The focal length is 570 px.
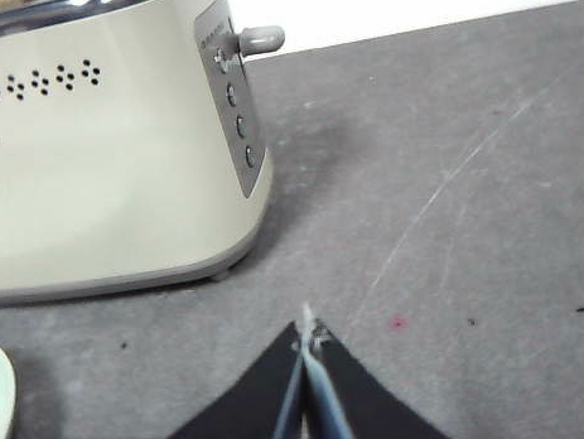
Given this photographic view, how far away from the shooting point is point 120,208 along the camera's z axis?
325 mm

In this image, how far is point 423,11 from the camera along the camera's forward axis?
707mm

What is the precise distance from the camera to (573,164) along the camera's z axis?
1.271 feet

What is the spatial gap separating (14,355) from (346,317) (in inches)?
7.93

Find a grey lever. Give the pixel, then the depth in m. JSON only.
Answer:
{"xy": [256, 38], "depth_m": 0.359}

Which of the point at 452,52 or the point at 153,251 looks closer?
the point at 153,251

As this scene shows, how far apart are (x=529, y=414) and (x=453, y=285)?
0.089 meters

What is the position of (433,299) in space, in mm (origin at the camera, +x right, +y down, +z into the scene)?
(77, 44, 307)

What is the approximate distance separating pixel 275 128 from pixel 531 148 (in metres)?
0.240

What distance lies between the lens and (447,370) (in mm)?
266

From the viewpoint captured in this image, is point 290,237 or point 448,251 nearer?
point 448,251

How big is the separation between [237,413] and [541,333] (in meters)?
0.226

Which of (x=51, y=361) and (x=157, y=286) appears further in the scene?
(x=157, y=286)

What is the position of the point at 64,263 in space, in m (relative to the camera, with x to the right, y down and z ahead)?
(-0.138, 0.027, 0.351)

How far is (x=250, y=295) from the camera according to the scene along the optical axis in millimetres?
345

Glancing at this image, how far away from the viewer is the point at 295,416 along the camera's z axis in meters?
0.109

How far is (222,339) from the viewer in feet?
1.041

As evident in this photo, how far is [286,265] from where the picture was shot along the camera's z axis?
363 millimetres
